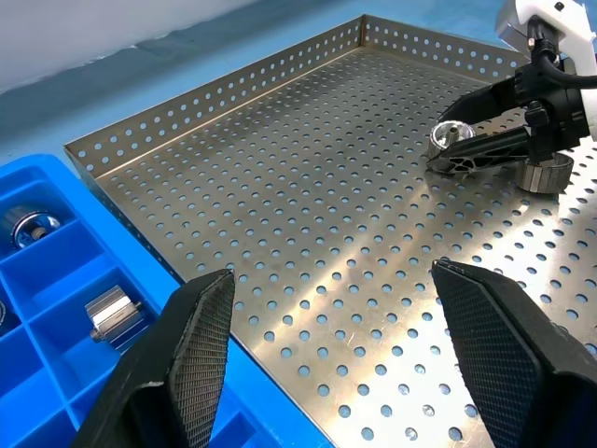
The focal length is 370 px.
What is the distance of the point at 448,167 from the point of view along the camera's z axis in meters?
0.321

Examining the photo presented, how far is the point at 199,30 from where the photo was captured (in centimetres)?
57.7

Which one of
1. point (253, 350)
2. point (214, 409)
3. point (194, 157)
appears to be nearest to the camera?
point (214, 409)

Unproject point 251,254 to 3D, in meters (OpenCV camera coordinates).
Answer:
(-0.035, 0.021, 0.279)

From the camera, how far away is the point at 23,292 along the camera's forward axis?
0.768 ft

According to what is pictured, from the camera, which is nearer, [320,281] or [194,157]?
[320,281]

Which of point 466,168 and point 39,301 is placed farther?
point 466,168

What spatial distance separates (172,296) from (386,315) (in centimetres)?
17.8

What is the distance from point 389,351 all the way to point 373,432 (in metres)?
0.046

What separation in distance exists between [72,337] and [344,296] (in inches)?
6.76

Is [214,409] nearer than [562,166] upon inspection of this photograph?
Yes

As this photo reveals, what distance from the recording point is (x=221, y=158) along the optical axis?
1.183ft

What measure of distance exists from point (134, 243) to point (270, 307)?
0.310ft

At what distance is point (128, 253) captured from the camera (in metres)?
0.204

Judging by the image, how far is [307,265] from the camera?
0.878ft

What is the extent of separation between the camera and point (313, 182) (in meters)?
0.328

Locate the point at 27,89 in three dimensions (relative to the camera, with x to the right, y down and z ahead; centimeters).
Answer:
(-35.4, -18.0, 47.6)

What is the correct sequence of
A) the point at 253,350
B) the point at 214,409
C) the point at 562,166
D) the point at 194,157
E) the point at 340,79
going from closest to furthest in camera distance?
the point at 214,409
the point at 253,350
the point at 562,166
the point at 194,157
the point at 340,79

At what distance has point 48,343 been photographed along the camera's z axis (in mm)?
204

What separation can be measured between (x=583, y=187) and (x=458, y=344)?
0.978 ft

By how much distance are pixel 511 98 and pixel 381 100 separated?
0.142 meters

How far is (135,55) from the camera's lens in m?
0.529

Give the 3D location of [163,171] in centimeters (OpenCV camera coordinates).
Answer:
(-12.9, -5.3, 35.3)
